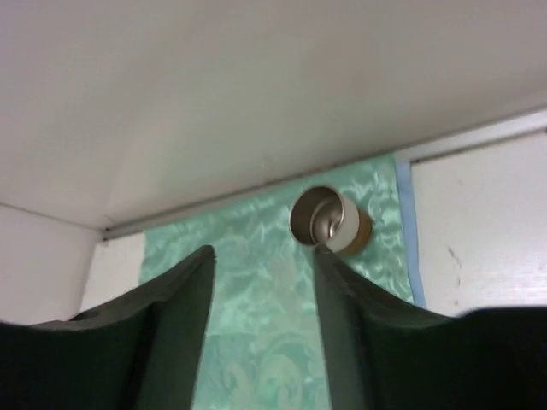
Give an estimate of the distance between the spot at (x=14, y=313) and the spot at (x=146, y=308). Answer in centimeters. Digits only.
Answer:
88
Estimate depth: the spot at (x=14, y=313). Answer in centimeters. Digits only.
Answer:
73
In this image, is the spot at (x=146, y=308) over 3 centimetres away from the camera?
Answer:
Yes
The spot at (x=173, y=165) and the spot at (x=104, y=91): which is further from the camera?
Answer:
spot at (x=173, y=165)
